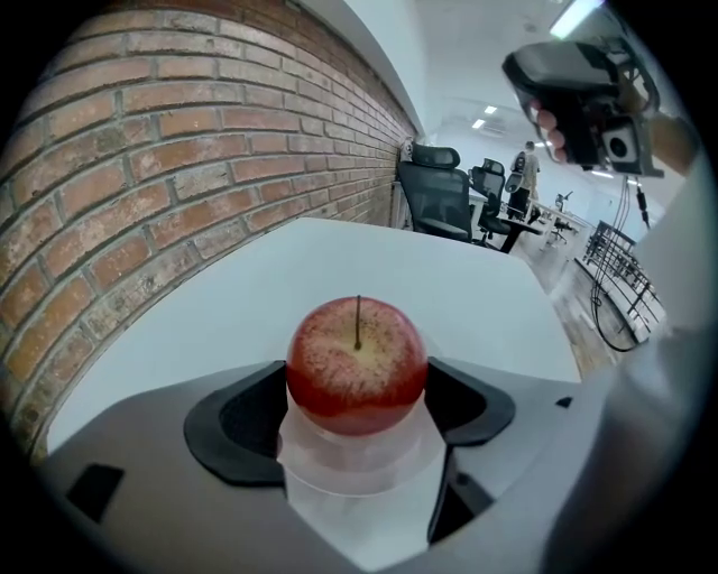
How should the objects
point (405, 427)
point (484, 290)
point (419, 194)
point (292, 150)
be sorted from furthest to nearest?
point (419, 194), point (292, 150), point (484, 290), point (405, 427)

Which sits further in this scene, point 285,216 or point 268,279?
point 285,216

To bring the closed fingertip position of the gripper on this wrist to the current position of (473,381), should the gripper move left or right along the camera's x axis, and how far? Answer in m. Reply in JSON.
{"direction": "right", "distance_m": 0.050}

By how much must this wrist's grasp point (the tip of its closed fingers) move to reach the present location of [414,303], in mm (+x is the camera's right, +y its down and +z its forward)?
(62, -28, 85)

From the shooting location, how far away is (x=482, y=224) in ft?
5.032

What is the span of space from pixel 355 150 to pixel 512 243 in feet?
2.947

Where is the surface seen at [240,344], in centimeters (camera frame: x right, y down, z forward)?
(-12.2, 6.6, 15.1)

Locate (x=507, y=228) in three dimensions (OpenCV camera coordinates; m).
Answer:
(1.612, -0.580, 1.395)

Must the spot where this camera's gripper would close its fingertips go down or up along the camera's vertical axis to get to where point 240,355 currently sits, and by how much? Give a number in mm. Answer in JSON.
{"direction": "down", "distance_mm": 20}

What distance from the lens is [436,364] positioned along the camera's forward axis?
8.9 centimetres

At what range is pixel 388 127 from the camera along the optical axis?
0.935 meters

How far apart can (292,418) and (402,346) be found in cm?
10.1

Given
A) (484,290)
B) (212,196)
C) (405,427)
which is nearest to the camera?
(405,427)

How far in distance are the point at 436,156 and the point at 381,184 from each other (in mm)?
413

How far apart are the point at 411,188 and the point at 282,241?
78.9 cm

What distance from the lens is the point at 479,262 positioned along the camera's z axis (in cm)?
26.3

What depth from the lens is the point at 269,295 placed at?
21.0cm

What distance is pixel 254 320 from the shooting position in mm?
178

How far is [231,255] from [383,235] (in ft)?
1.055

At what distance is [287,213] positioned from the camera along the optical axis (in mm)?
431

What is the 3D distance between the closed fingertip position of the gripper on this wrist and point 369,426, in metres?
0.043

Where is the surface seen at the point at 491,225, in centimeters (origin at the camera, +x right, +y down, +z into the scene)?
(142.1, -59.4, 144.0)

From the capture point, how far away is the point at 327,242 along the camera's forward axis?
32.7 centimetres

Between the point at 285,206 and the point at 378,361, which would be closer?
the point at 378,361

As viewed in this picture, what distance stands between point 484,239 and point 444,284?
208.5cm

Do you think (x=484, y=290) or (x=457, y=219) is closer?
(x=484, y=290)

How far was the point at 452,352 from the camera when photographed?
142mm
